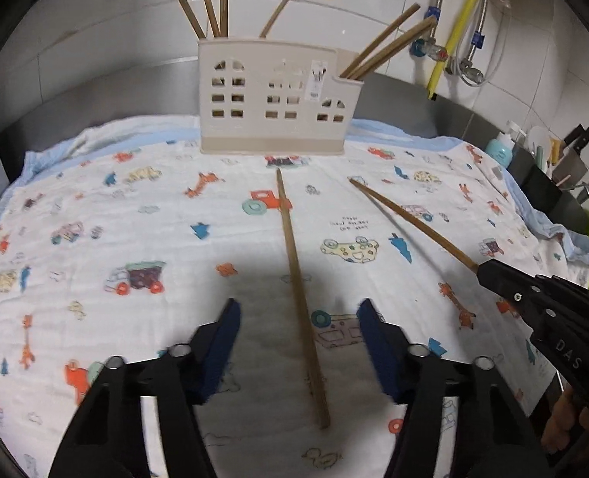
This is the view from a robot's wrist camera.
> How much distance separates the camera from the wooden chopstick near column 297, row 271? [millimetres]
172 mm
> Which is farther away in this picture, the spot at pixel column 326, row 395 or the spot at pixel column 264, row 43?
the spot at pixel column 264, row 43
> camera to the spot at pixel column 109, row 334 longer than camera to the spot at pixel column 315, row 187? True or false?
false
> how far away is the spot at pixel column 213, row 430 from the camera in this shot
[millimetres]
94 mm
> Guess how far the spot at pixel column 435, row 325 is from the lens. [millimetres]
155 mm
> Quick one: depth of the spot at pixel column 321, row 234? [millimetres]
202 mm
